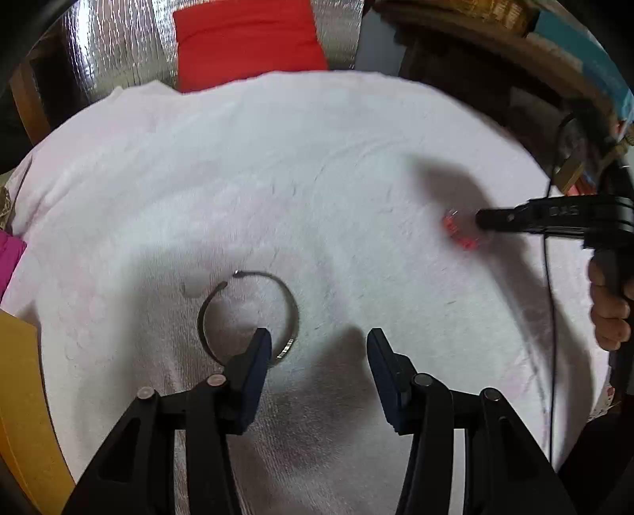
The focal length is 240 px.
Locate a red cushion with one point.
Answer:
(246, 40)

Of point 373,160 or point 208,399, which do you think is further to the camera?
point 373,160

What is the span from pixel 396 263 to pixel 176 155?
10.04 inches

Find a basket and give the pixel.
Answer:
(497,10)

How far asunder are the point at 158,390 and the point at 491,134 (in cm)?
58.0

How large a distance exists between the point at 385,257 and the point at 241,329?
0.335 ft

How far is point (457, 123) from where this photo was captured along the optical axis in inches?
11.99

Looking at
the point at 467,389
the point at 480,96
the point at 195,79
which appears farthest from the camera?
the point at 480,96

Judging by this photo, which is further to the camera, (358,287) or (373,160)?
(373,160)

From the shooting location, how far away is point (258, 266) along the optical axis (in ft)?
0.498

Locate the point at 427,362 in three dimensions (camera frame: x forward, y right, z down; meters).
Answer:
(0.125, 0.065, 0.053)

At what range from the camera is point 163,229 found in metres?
0.165

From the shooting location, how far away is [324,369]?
0.406ft

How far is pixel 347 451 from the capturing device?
0.102 m

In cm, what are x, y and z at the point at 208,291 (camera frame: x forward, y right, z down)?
(14.3, -6.8, 1.2)

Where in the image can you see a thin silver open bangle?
[253, 309]

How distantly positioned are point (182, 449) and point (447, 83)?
112.6 centimetres

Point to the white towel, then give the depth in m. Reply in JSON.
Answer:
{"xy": [317, 178], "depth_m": 0.192}

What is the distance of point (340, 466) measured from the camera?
0.320ft

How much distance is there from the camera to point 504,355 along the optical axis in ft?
0.413

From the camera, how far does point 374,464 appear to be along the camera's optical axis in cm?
9.7
